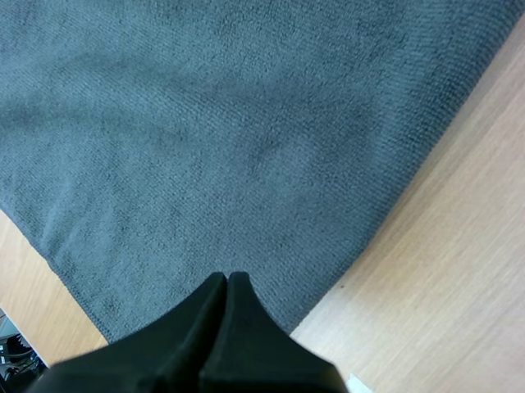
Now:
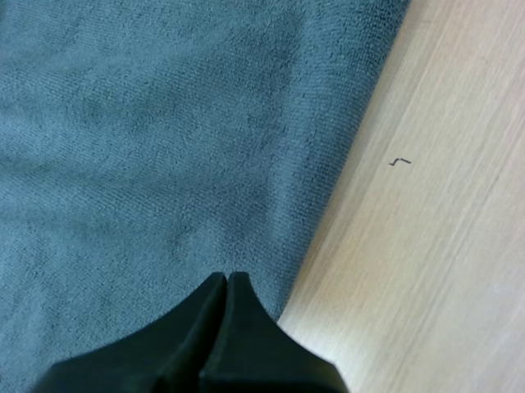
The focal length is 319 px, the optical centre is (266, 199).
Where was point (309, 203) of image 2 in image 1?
[425, 127]
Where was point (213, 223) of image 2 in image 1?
[305, 141]
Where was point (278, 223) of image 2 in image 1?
[380, 148]
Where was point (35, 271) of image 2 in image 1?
[108, 173]
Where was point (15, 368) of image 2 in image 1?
[87, 261]
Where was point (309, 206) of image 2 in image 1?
[424, 131]
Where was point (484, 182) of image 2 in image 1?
out of view
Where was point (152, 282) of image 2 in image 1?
[225, 198]
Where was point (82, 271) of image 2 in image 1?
[154, 178]
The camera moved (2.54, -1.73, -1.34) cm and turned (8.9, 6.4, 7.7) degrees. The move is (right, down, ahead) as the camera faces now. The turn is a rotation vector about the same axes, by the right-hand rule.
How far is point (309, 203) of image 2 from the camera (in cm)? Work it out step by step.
Match in image 1: (425, 127)
Lens distortion: small
Corrected for the turn = (425, 127) rotated by (-8.9, -6.4, -7.7) degrees = (372, 163)
Shift in x = 372 - 309 = 63 px
Pixels from centre = 372 - 266 = 106 px
Depth = (focal length * move right - pixels from centre * move ahead) / shift = (319 * 2.54 - 106 * (-1.34)) / 63 = (810.26 - (-142.04)) / 63 = 952.3 / 63 = 15.1 cm
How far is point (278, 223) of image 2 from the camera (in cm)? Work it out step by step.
Match in image 1: (380, 148)
Lens distortion: small
Corrected for the turn = (380, 148) rotated by (-8.9, -6.4, -7.7) degrees = (336, 187)
Shift in x = 336 - 278 = 58 px
Pixels from centre = 336 - 266 = 70 px
Depth = (focal length * move right - pixels from centre * move ahead) / shift = (319 * 2.54 - 70 * (-1.34)) / 58 = (810.26 - (-93.8)) / 58 = 904.06 / 58 = 15.6 cm
